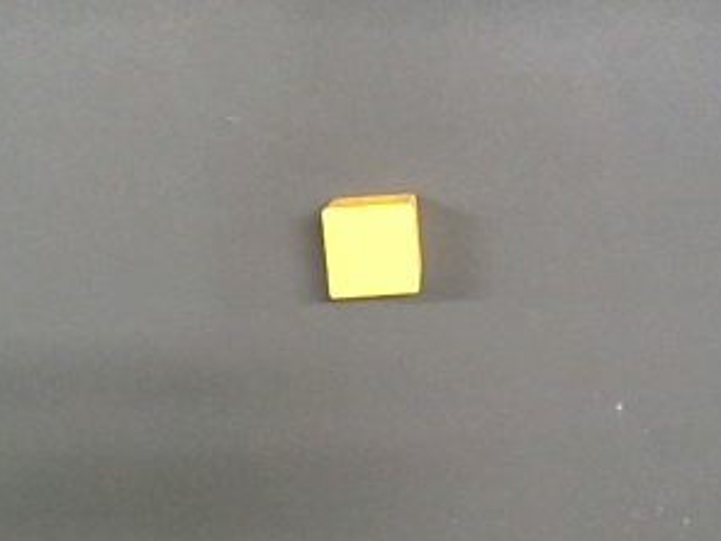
The camera depth at the block at [371, 230] is 51.5 centimeters.
The real width of the block at [371, 230] is roughly 5.2 centimeters.
